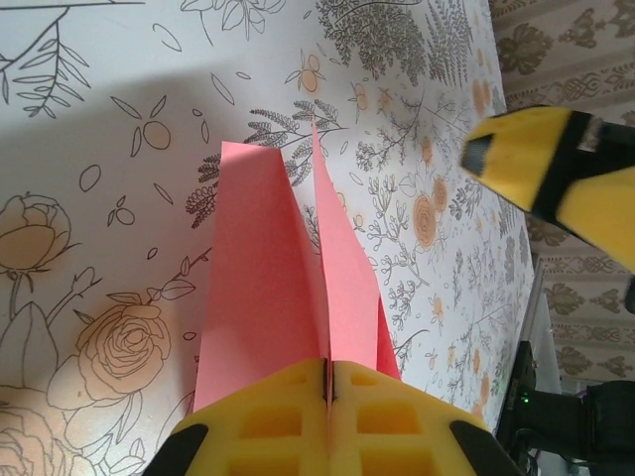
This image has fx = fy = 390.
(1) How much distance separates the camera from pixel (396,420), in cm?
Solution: 7.1cm.
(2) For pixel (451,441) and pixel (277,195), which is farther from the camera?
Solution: I'd go with pixel (277,195).
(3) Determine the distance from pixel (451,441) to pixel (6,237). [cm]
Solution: Close to 10.4cm.
